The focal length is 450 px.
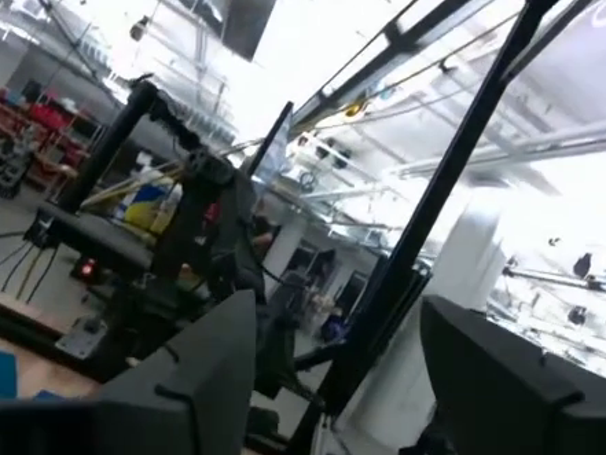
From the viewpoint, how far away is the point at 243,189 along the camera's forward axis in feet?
2.296

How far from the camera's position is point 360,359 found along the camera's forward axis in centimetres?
74.9

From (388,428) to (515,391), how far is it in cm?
340.0

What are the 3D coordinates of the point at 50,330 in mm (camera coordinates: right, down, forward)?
(-396, 161, 689)

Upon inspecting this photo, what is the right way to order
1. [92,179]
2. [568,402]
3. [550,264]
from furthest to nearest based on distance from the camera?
[550,264]
[92,179]
[568,402]

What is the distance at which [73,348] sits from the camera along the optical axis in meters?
0.660

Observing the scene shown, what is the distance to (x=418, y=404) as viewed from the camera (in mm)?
3094

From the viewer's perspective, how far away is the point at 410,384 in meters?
3.141

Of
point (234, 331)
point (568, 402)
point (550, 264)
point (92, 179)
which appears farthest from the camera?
point (550, 264)

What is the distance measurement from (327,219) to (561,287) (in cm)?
217.7

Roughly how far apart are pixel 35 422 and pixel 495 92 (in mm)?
807

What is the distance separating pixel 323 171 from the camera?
4.609 meters

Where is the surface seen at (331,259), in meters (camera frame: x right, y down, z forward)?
(0.290, 0.318, 4.472)

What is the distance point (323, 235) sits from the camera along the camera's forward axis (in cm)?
453.0

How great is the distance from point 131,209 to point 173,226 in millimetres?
612

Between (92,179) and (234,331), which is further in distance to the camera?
(92,179)

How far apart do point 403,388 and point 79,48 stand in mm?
3906

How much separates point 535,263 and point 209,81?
3331mm

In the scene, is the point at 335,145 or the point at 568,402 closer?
the point at 568,402

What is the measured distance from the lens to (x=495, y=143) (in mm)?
3279

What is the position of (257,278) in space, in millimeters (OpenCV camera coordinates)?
(-61, 68, 596)

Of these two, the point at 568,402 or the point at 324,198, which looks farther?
the point at 324,198

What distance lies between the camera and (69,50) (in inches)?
153.18
